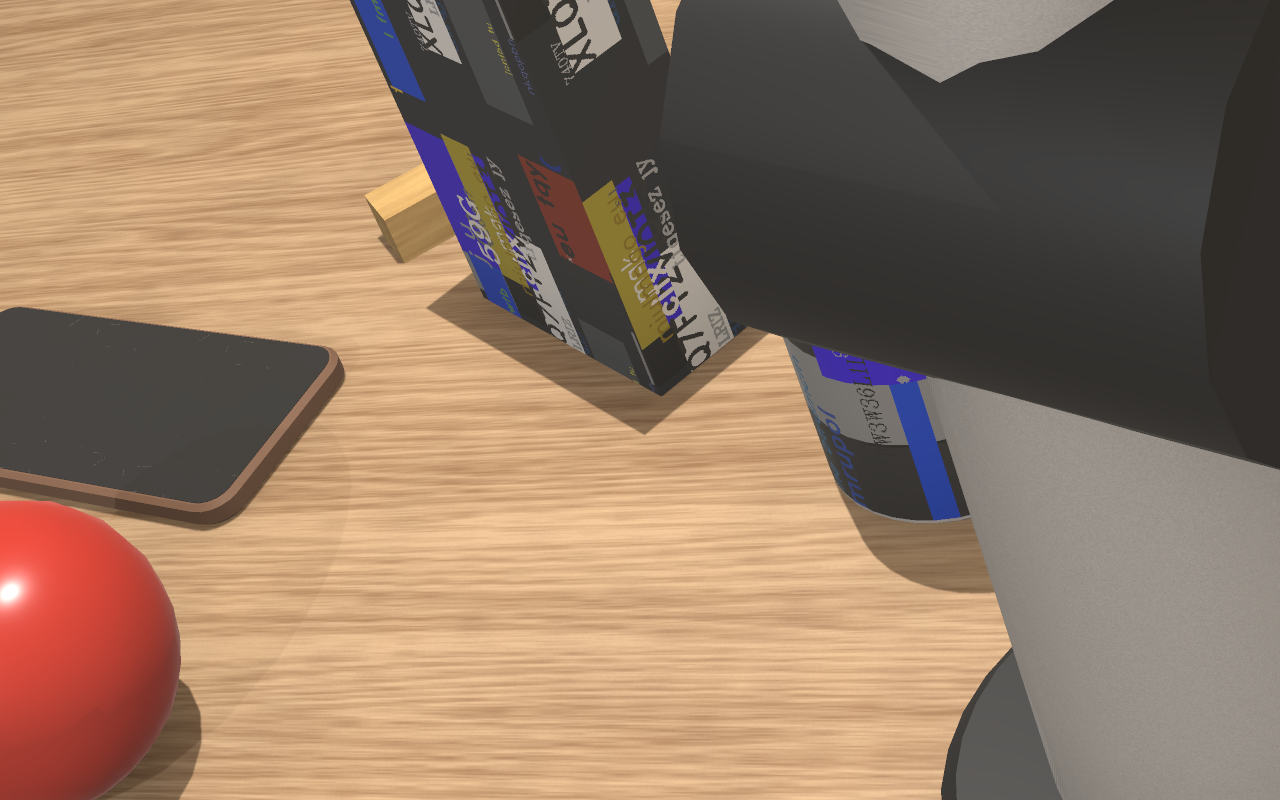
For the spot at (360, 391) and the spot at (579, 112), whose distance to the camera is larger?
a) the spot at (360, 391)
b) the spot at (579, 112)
a
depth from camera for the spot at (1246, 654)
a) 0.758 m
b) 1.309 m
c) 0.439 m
c
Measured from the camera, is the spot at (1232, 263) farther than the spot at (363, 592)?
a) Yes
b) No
b
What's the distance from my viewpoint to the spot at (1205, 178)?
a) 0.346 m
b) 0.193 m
a
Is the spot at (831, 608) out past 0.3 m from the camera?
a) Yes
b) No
a
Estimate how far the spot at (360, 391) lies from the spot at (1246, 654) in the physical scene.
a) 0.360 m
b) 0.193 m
a
